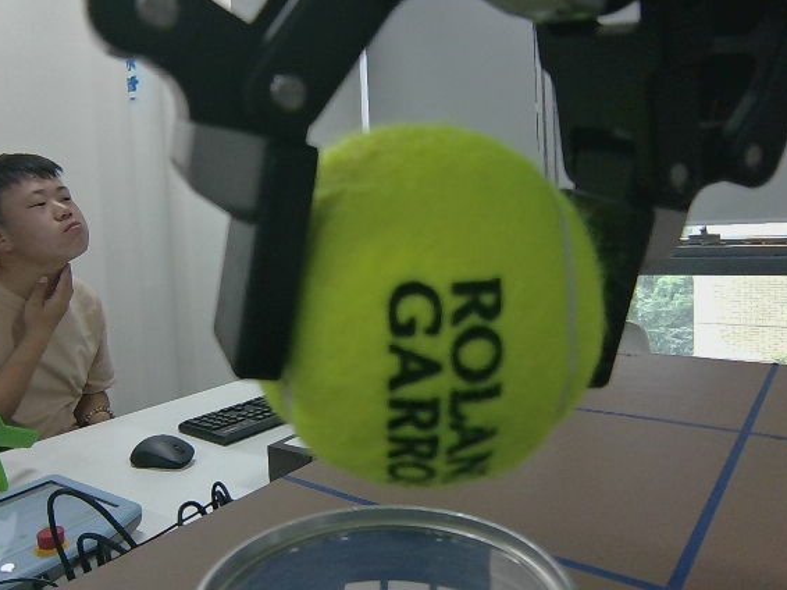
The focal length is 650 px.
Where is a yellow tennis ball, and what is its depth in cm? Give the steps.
Position in the image: (449, 322)
Endpoints: (403, 483), (489, 137)
Span in the image = sqrt((489 - 403)**2 + (483 - 137)**2) = 357 px
Actual span ~ 6.1 cm
Distance from the camera = focal length * actual span / span in the image = 650 * 6.1 / 357 = 11.1 cm
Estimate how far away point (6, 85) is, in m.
2.30
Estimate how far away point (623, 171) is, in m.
0.14
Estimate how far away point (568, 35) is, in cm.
13.2
